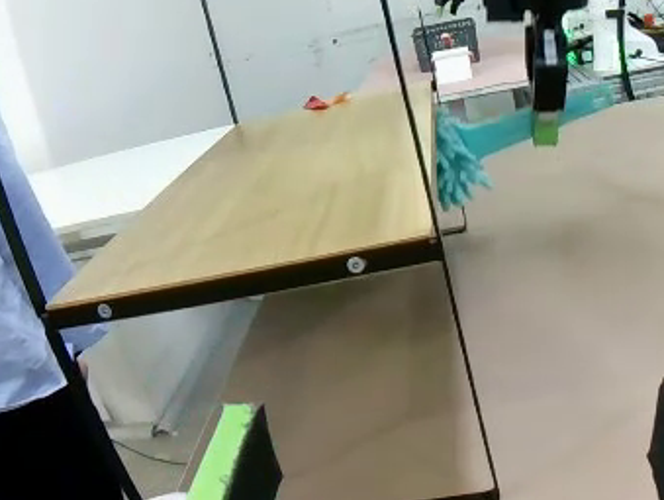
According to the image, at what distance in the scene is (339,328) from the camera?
0.600 m

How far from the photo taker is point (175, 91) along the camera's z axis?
2818 millimetres

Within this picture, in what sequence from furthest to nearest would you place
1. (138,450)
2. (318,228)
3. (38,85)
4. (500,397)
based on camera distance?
(138,450) > (38,85) > (500,397) > (318,228)

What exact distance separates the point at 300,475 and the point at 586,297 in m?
0.265

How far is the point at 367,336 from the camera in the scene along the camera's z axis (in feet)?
1.883

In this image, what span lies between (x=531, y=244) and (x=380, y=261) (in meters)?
0.379

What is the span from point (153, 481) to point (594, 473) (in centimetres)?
176.4

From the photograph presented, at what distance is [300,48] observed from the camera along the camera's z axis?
11.411 ft

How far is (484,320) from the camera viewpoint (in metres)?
0.544

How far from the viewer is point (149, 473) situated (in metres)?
1.942

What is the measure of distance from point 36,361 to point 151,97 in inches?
84.46

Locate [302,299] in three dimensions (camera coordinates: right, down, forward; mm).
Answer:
(-28, 46, 666)

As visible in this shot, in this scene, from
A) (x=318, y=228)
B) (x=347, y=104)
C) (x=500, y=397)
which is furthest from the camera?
(x=347, y=104)

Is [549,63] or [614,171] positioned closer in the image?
[549,63]

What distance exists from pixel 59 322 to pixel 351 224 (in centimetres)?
15.6

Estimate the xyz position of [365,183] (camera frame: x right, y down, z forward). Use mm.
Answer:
(18, -37, 398)

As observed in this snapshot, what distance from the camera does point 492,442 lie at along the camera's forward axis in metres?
0.411

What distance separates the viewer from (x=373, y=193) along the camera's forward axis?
1.245 feet

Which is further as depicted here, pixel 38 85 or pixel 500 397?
pixel 38 85

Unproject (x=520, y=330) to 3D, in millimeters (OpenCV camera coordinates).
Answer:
(140, 62, 519)

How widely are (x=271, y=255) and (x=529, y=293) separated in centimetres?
30.2

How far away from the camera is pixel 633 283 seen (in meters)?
0.531
